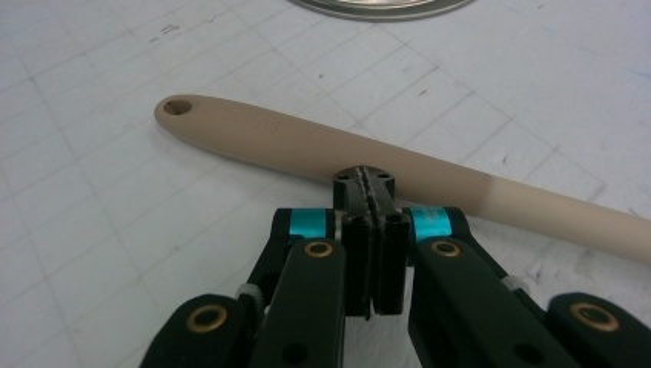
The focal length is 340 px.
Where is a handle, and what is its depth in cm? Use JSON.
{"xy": [254, 138], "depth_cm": 10.6}
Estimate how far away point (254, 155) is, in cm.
11.8
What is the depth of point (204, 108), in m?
0.111
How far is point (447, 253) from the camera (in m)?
0.064
